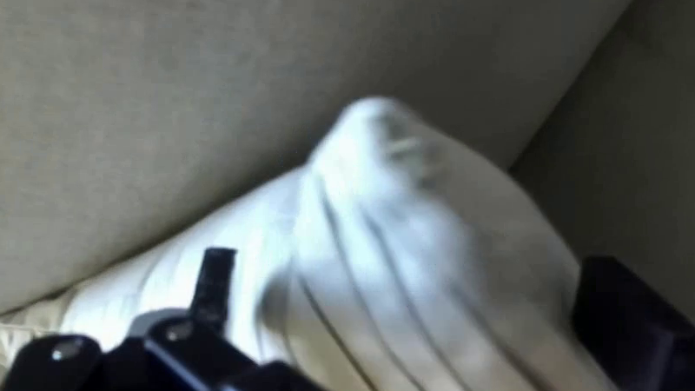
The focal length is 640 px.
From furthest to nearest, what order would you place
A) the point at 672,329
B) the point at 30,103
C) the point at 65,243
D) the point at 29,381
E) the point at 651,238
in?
the point at 651,238
the point at 65,243
the point at 30,103
the point at 672,329
the point at 29,381

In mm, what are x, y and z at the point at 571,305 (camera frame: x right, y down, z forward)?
(55, 27, 165)

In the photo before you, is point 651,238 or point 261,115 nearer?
point 261,115

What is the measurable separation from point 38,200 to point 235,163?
0.073 meters

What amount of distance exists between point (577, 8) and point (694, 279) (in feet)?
0.542

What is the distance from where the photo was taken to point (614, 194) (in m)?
0.372

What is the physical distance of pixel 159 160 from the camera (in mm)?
223

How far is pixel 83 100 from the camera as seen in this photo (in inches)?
7.64

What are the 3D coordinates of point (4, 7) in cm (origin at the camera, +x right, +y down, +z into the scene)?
(-9.4, -5.2, 16.7)

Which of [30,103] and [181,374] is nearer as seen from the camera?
[181,374]

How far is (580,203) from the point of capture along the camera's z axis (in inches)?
15.16

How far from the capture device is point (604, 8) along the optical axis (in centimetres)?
29.5

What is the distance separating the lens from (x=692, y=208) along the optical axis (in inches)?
13.71

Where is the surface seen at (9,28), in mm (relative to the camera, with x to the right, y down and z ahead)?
(-95, -47, 171)

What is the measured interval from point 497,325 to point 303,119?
0.370 feet

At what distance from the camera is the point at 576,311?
165 millimetres

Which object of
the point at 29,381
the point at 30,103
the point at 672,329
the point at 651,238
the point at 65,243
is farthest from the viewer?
the point at 651,238

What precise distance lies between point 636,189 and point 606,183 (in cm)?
1.5

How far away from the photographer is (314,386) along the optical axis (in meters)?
0.093

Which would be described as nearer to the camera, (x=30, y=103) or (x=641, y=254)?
(x=30, y=103)

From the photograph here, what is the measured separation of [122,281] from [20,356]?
143 mm

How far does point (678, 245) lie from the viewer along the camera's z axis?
1.167 ft
